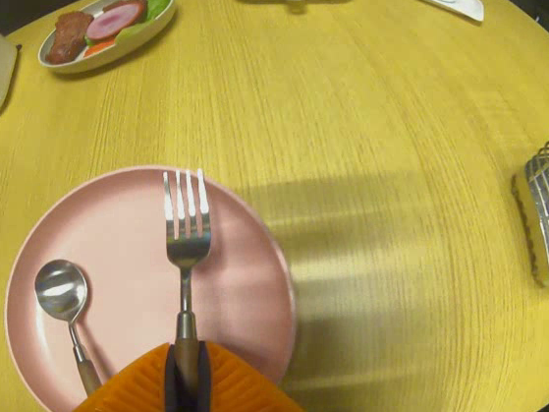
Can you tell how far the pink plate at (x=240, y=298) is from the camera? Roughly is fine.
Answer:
0.18 m
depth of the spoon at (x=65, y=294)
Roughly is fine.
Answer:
0.18 m
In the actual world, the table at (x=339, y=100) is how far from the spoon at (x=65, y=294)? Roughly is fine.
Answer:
0.27 m
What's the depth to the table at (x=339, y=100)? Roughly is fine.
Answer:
0.25 m
